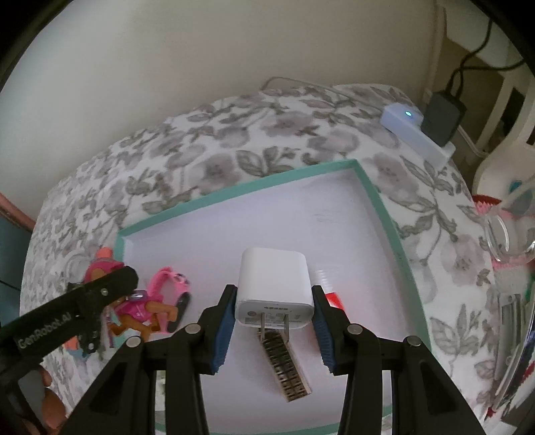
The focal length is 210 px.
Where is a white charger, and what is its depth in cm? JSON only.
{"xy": [274, 298], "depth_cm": 9.6}
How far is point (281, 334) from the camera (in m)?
0.146
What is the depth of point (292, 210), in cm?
20.3
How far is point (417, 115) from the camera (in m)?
0.203
